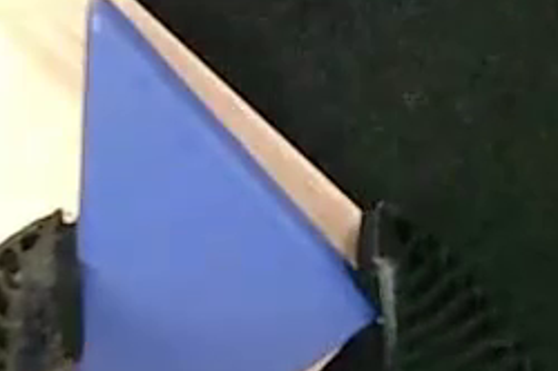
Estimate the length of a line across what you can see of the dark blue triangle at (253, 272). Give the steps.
Real size ≈ 3.2 cm
Opposite edges: (79, 265), (352, 276)
Size in the image = √((352 − 79)² + (276 − 265)²) = 273 px
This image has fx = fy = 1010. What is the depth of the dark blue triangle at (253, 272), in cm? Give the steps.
Distance = focal length × real size / size in the image = 1010 × 3.2 / 273 = 11.8 cm
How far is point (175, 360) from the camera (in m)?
0.120
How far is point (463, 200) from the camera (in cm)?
13.9
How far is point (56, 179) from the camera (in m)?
0.126
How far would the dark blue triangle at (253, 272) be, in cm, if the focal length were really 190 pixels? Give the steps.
Distance = focal length × real size / size in the image = 190 × 3.2 / 273 = 2.2 cm
